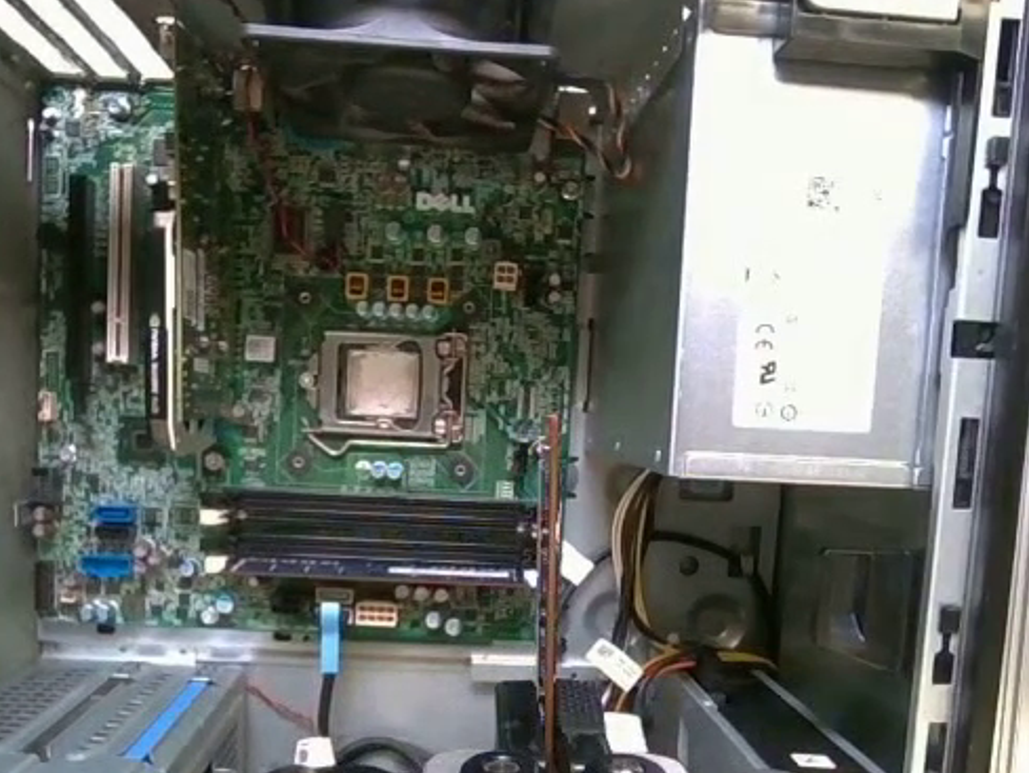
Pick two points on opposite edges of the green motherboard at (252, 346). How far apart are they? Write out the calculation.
True size ~ 24.3 cm
Edge pixels: (41, 336), (572, 363)
Size in pixels = sqrt((572 - 41)**2 + (363 - 336)**2) = 532 px
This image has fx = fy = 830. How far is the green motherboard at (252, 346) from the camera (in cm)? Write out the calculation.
Depth = focal length * true size / size in pixels = 830 * 24.3 / 532 = 37.9 cm
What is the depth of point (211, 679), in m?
0.378
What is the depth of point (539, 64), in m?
0.243
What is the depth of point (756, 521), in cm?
40.7
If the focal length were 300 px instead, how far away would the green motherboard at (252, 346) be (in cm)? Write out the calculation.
Depth = focal length * true size / size in pixels = 300 * 24.3 / 532 = 13.7 cm
